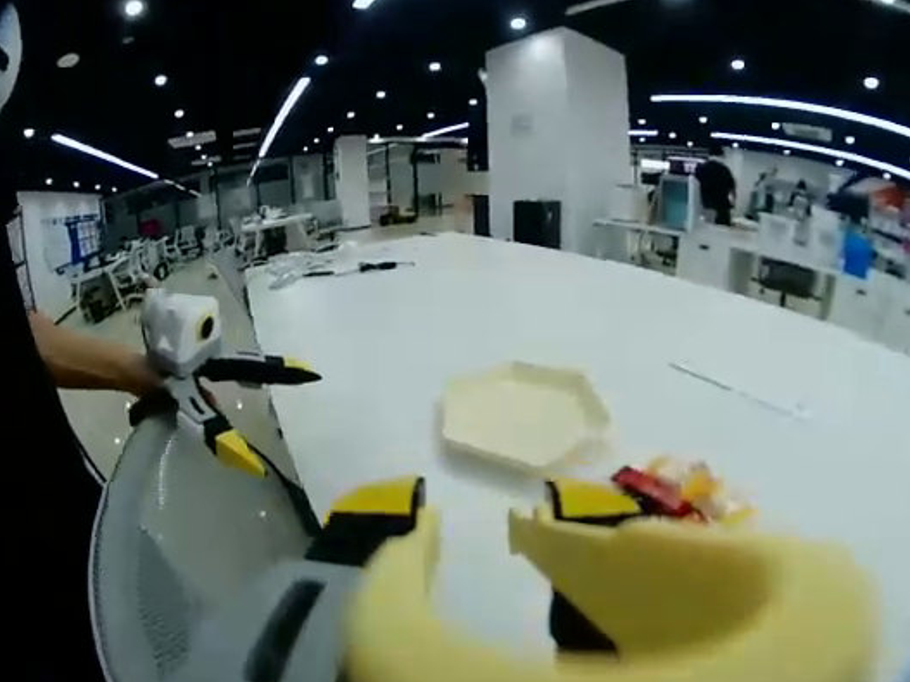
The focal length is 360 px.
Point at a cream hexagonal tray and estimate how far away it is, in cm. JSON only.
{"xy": [524, 415], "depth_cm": 46.0}
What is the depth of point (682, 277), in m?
2.28
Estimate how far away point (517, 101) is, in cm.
294.9
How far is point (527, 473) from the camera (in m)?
0.37
